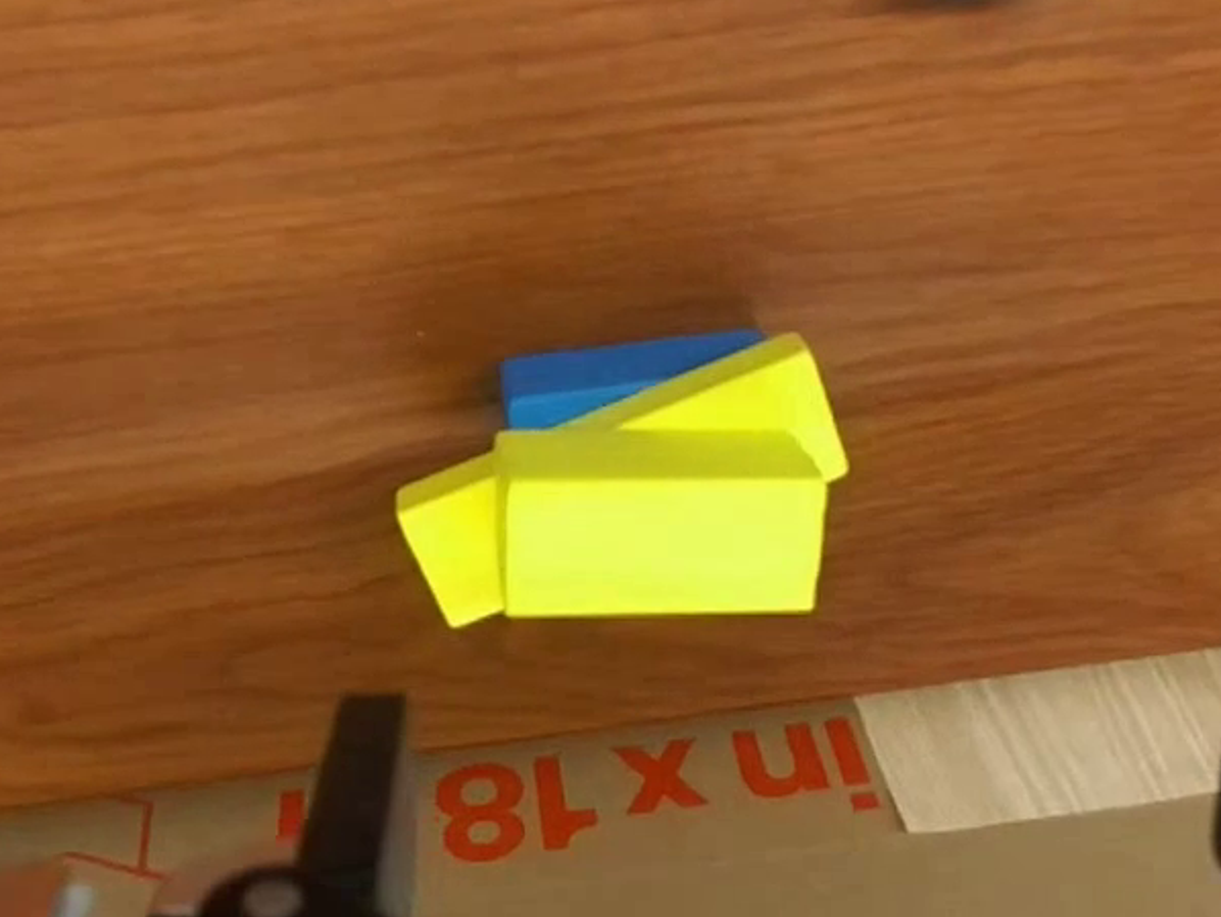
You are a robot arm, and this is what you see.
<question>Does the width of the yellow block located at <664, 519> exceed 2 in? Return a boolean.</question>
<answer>false</answer>
